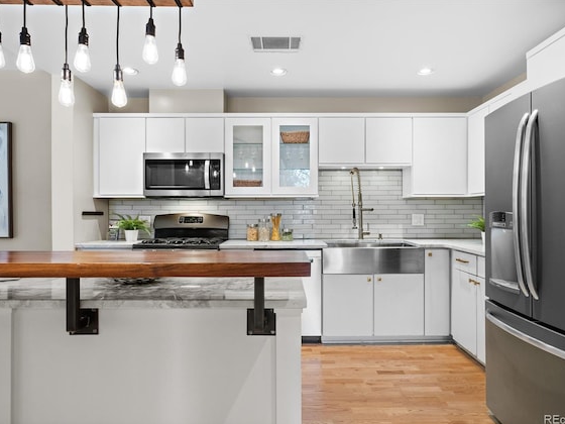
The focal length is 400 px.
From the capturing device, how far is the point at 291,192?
156 inches

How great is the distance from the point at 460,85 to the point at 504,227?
90.8 inches

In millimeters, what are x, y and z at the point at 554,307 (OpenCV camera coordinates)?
(1168, 409, 1727)

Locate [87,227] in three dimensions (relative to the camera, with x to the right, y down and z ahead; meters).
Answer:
(-1.85, 0.15, 3.86)

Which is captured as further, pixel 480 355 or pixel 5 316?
pixel 480 355

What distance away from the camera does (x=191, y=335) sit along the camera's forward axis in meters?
1.54

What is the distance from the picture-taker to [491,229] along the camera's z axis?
2184mm

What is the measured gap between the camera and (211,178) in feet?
12.7

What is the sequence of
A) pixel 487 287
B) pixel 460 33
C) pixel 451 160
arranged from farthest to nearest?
pixel 451 160 → pixel 460 33 → pixel 487 287

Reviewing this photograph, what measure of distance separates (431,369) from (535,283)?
1533 mm

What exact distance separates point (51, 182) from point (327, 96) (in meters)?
2.77

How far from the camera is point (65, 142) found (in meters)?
3.61

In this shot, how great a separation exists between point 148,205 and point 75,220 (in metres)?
0.79

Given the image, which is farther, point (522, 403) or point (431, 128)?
point (431, 128)

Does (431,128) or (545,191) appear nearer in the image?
(545,191)

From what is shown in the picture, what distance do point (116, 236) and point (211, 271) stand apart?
130 inches

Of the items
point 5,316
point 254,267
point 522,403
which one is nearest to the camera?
point 254,267

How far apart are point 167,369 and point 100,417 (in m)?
0.31

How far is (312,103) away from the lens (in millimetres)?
4273

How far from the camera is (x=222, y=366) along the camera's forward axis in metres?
1.54

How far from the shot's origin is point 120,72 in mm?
1659

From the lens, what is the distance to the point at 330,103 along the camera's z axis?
14.0 ft

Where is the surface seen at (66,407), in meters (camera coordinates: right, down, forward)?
(-0.82, 0.74, 1.55)
